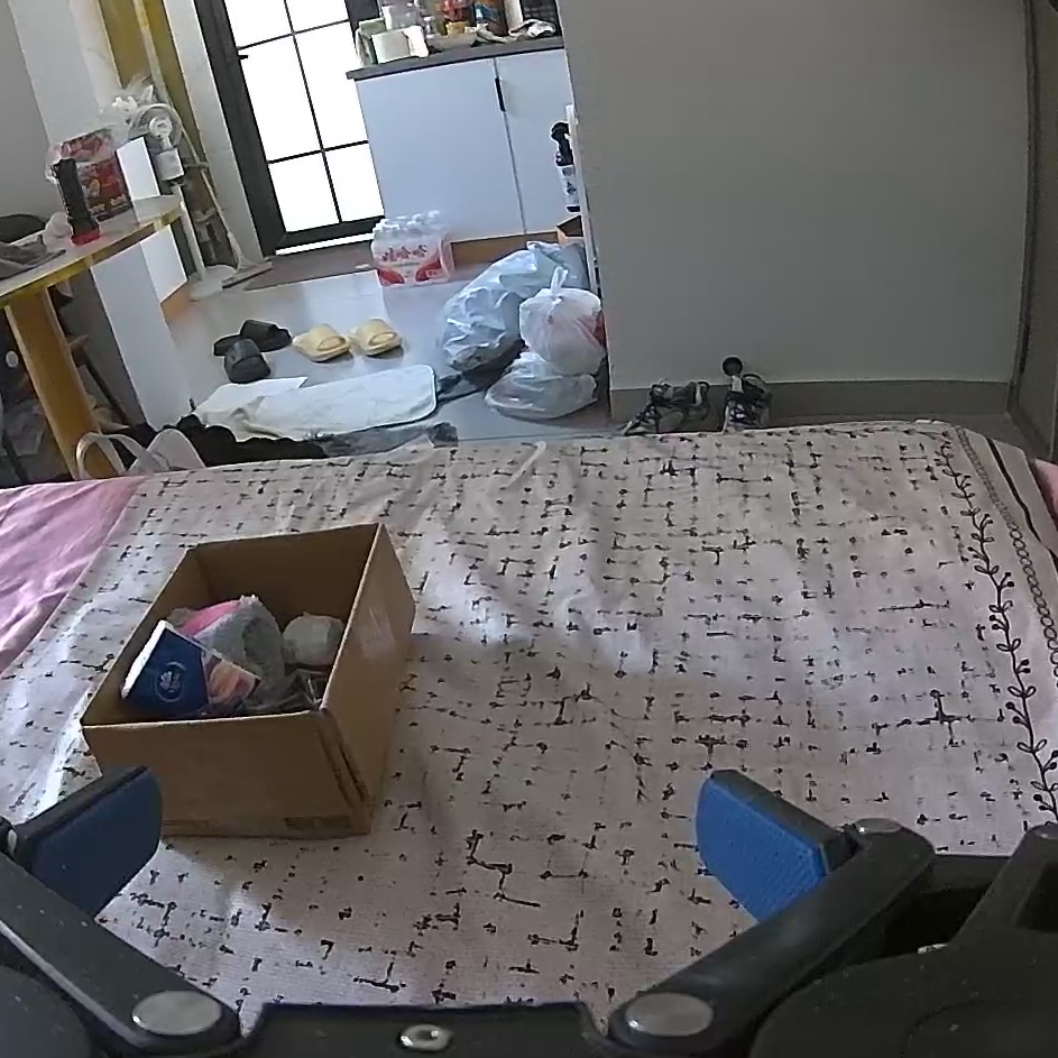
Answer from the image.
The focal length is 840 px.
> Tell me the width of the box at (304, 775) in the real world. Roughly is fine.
0.19 meters, roughly.
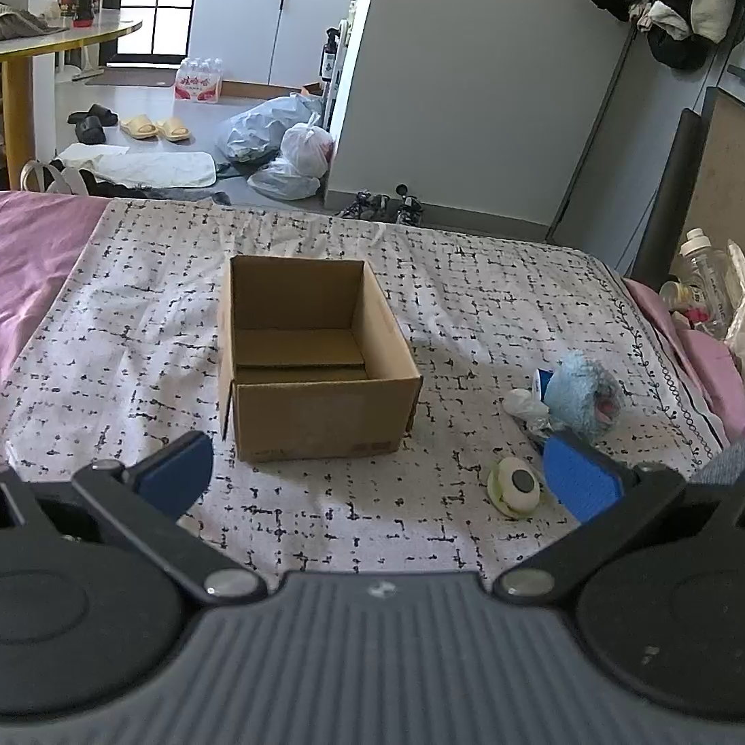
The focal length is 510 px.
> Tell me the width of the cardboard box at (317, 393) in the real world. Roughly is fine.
0.16 meters, roughly.
